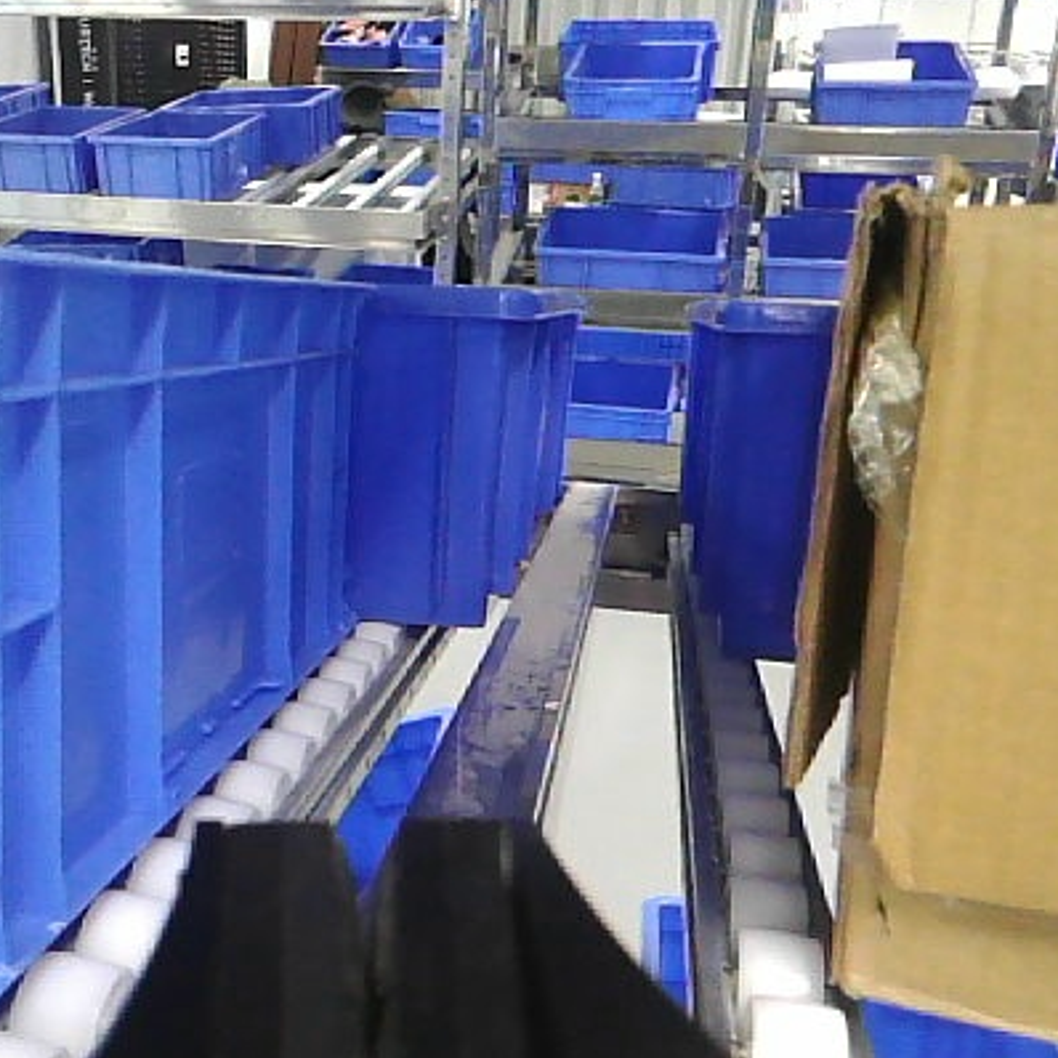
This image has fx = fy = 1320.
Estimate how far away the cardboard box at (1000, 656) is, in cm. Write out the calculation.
True span ≈ 19.3 cm
Endpoints: (1000, 208), (1000, 1024)
Span in pixels = 1024 − 208 = 816 px
Depth = focal length × true span / span in pixels = 1320 × 19.3 / 816 = 31.2 cm
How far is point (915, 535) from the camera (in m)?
0.300
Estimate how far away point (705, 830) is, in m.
0.469
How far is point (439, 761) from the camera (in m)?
0.431
